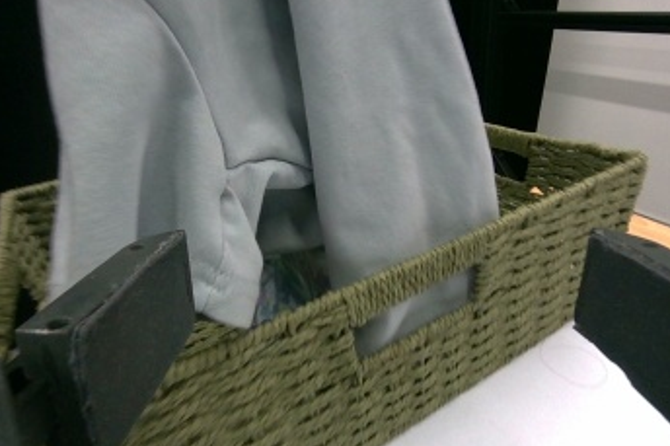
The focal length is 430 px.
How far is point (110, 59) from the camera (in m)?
0.147
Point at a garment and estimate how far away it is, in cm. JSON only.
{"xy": [374, 133], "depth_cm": 19.2}
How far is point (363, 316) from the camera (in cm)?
19.1
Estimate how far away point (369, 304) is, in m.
0.191
